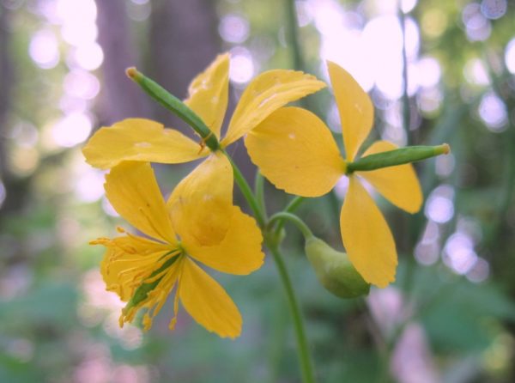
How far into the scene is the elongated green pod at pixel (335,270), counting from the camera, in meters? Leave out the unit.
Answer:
0.090
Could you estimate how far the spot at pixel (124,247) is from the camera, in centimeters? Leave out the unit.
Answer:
9.3
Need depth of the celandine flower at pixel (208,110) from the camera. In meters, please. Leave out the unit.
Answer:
0.097
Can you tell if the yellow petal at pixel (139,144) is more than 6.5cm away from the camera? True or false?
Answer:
True.
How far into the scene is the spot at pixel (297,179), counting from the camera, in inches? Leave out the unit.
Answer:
3.4
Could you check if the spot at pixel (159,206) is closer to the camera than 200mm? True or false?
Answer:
True.
